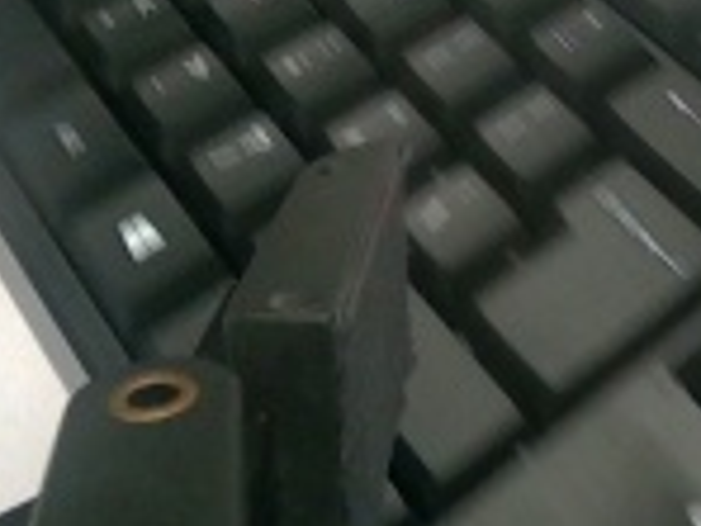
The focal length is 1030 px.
1. What depth does the camera see the point at (x=44, y=452) at?
A: 62.6 cm
B: 25.5 cm
C: 40.0 cm
D: 16.3 cm
D
2. Depth-wise, which is further back, the point at (x=561, y=334) or the point at (x=698, y=68)?
A: the point at (x=561, y=334)
B: the point at (x=698, y=68)
B
3. Who is nearer to the camera, the point at (x=599, y=424) or the point at (x=281, y=191)?
A: the point at (x=281, y=191)
B: the point at (x=599, y=424)
B
4. Is it more than 30 cm from the camera to the point at (x=570, y=263)?
A: Yes
B: No
B
5. Compute the depth of the point at (x=490, y=135) in camera coordinates.
A: 11.1 cm
B: 15.7 cm
C: 31.5 cm
D: 22.2 cm
B
6. Give the 3D distance separating the point at (x=599, y=424) and the point at (x=561, y=334). In centimetres, please.
1.3 cm
7. How distant is the point at (x=698, y=68) from the point at (x=570, y=263)?
A: 4.6 cm
B: 2.4 cm
A
8. Not the pixel distance, the real one: how far is the point at (x=44, y=452) from the point at (x=490, y=135)?
A: 4.0 cm
B: 8.1 cm
B
